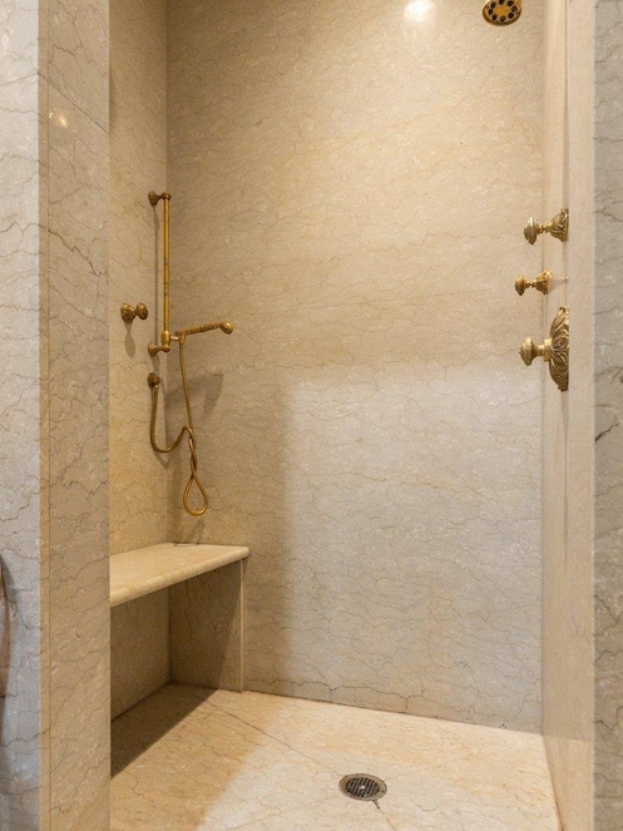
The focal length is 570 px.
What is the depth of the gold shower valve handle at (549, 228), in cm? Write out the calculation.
Endpoints: (524, 227), (569, 227)
Physical size: about 9.6 cm
Apparent size = 569 - 524 = 45 px
Distance = focal length * physical size / apparent size = 570 * 9.6 / 45 = 121.6 cm
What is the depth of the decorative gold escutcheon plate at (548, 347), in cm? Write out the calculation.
Endpoints: (563, 306), (562, 392)
Physical size: about 17.8 cm
Apparent size = sqrt((563 - 562)^2 + (392 - 306)^2) = 86 px
Distance = focal length * physical size / apparent size = 570 * 17.8 / 86 = 118.0 cm
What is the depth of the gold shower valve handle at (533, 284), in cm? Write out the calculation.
Endpoints: (514, 284), (551, 282)
Physical size: about 10.5 cm
Apparent size = sqrt((551 - 514)^2 + (284 - 282)^2) = 37 px
Distance = focal length * physical size / apparent size = 570 * 10.5 / 37 = 161.8 cm
